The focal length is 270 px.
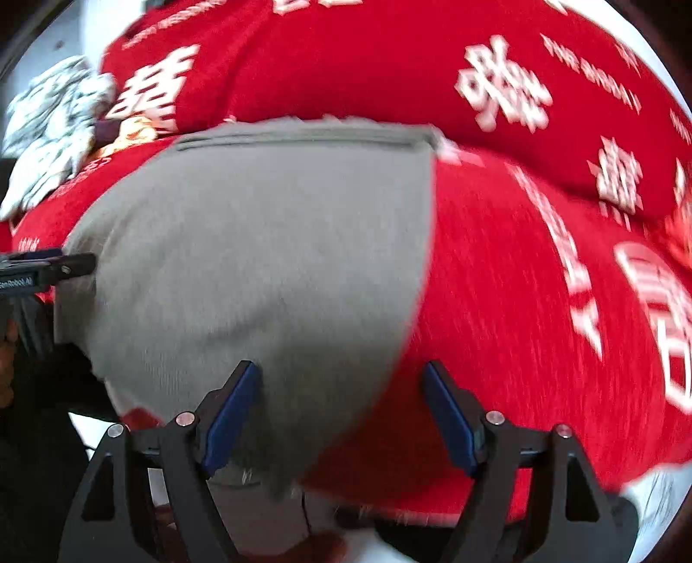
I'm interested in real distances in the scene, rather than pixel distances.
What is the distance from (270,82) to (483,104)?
1.377ft

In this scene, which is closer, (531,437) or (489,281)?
(531,437)

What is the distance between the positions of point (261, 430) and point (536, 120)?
0.598 meters

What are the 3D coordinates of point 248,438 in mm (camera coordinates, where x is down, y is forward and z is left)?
(70, 112, 45)

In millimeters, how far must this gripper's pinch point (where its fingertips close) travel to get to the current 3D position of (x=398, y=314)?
41

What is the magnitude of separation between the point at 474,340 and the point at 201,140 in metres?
0.434

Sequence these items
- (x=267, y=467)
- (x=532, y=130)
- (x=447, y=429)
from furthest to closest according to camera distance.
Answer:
(x=532, y=130) → (x=267, y=467) → (x=447, y=429)

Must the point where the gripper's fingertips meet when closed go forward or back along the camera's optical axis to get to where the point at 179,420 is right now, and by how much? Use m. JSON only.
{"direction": "back", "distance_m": 0.060}

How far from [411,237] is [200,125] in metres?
0.649

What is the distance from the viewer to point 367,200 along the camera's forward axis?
0.639 ft

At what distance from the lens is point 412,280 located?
0.491 feet

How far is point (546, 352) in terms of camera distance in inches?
4.87

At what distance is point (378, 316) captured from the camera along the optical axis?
0.451 ft

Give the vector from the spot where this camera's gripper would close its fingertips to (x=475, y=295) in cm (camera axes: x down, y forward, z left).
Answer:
(-3.6, 1.6, -8.0)

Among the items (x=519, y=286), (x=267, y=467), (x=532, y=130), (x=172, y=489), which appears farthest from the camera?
(x=532, y=130)

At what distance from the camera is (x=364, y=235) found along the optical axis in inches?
6.70

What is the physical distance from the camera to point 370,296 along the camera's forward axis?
0.470 ft

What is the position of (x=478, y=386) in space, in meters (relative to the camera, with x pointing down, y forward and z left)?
(0.047, 0.117, -0.070)

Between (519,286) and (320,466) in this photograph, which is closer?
(320,466)

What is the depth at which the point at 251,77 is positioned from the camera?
16.08 inches

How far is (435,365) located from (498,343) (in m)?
0.050

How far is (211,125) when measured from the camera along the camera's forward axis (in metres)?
0.508

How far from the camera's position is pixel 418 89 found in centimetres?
35.7

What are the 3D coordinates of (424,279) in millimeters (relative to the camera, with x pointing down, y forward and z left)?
(-9, 151, -50)

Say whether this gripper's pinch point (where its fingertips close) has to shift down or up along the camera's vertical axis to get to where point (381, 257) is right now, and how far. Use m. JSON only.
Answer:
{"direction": "up", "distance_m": 0.059}

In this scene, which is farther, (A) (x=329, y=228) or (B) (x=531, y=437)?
(A) (x=329, y=228)

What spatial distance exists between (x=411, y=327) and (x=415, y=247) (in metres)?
0.057
